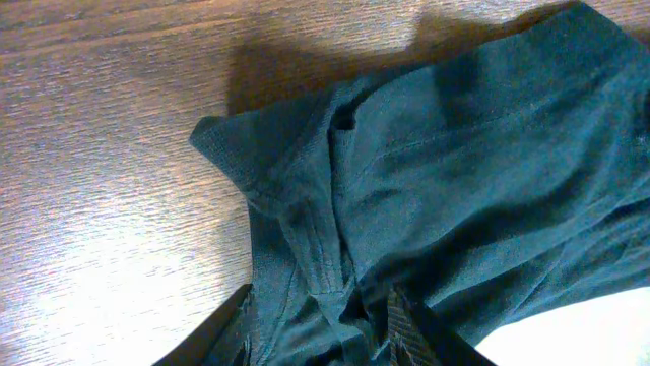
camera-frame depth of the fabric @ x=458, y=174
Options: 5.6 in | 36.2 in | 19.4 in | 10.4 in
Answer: 5.6 in
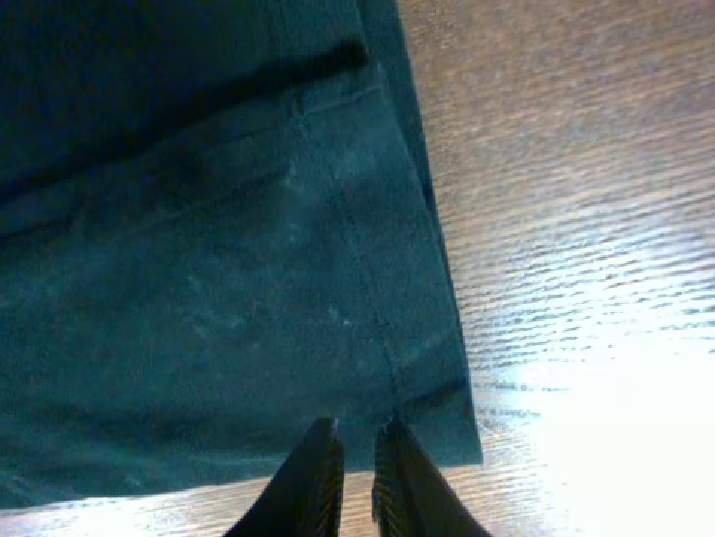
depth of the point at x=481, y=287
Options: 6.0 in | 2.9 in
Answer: 6.0 in
